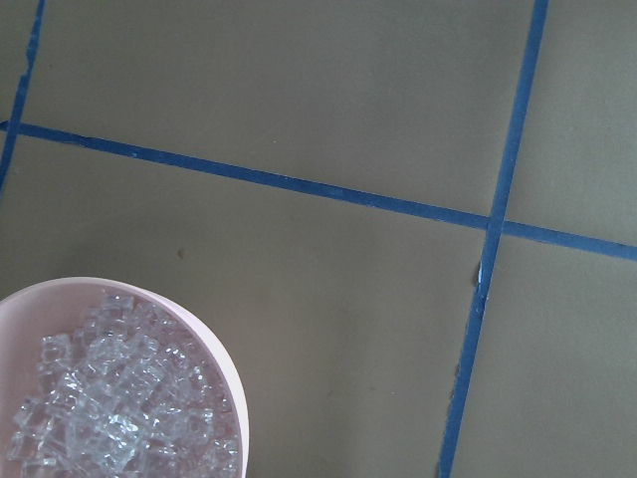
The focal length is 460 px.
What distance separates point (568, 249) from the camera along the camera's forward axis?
0.338 metres

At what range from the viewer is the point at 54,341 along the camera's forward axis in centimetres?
33.6

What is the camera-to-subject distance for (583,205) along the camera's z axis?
339 millimetres

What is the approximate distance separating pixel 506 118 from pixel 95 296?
0.324m

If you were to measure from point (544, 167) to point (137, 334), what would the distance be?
0.321 metres

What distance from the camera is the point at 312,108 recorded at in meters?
0.364

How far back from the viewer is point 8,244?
389 mm

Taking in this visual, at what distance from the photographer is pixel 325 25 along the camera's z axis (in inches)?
14.41

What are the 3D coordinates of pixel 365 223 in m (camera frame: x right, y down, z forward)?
(0.036, -0.011, 0.356)

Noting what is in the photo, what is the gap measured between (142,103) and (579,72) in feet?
1.125

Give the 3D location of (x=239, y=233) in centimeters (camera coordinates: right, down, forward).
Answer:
(-6.4, -0.3, 36.7)

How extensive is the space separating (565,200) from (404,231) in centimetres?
12.0

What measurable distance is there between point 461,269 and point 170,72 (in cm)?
28.2

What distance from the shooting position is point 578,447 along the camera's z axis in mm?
332

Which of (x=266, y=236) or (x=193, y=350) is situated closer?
(x=193, y=350)

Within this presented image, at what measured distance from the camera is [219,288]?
36.6cm

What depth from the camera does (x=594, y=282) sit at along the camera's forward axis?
33.6 cm

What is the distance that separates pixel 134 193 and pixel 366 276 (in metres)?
0.201

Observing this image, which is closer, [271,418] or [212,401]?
[212,401]

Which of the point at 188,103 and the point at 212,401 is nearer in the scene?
the point at 212,401

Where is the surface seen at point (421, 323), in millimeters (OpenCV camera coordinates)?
(77, 65, 348)
